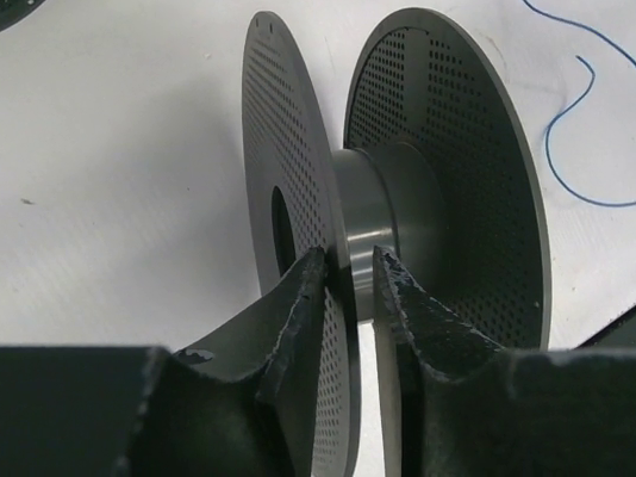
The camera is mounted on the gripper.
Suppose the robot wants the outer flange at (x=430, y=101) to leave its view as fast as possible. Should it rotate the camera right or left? left
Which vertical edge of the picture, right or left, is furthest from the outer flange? left
